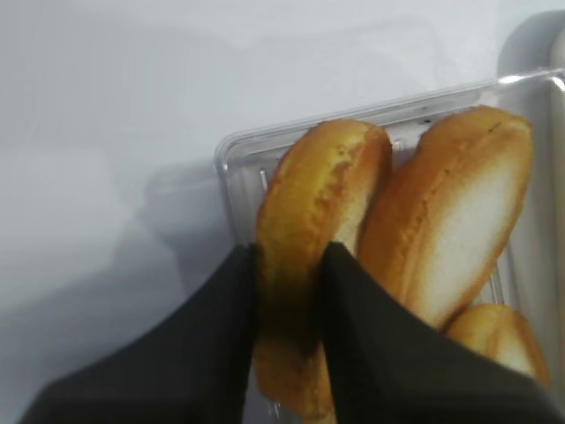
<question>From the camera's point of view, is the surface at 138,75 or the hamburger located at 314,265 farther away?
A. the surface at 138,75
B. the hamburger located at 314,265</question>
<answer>A.</answer>
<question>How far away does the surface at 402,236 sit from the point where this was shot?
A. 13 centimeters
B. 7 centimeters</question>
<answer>A.</answer>
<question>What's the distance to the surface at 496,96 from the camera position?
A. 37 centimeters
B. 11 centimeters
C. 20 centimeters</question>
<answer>C.</answer>
